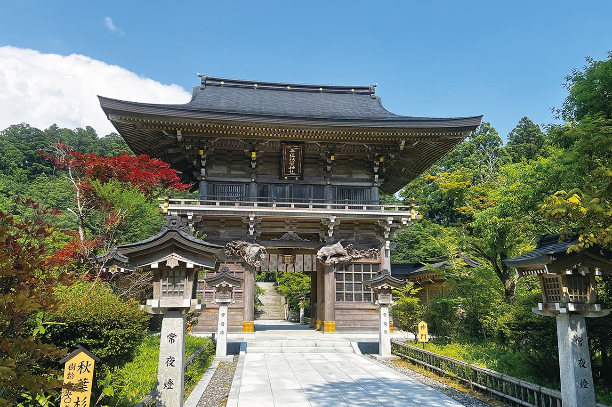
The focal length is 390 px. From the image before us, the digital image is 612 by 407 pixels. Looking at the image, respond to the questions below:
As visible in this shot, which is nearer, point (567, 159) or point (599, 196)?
point (599, 196)

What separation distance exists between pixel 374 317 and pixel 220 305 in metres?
7.51

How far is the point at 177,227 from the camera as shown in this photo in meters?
6.50

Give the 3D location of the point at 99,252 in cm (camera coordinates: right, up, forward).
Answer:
(-693, -164, 1323)

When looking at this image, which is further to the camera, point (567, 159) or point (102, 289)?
point (102, 289)

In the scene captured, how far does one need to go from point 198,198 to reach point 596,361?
45.9 ft

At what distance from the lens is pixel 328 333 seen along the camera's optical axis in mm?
16297

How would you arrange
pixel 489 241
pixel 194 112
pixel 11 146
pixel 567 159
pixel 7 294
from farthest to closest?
1. pixel 11 146
2. pixel 194 112
3. pixel 489 241
4. pixel 567 159
5. pixel 7 294

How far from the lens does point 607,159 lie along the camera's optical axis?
610 centimetres

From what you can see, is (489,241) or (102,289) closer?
(102,289)

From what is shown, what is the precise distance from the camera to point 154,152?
59.3 feet

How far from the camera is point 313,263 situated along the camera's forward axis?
1919cm

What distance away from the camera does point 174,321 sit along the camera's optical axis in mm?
6469

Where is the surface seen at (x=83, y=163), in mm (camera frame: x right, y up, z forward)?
(-7586, 1357, 13438)

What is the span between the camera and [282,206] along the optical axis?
17625 mm

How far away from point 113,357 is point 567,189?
353 inches

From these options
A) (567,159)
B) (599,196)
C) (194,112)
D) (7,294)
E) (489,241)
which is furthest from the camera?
(194,112)

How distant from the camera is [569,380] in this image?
5910 mm

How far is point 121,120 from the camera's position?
48.8ft

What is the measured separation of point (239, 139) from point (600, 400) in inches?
549

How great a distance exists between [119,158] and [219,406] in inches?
387

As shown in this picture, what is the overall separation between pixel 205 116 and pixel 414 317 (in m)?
10.6

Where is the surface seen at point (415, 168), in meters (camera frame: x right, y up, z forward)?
(5.72, 1.83, 20.58)
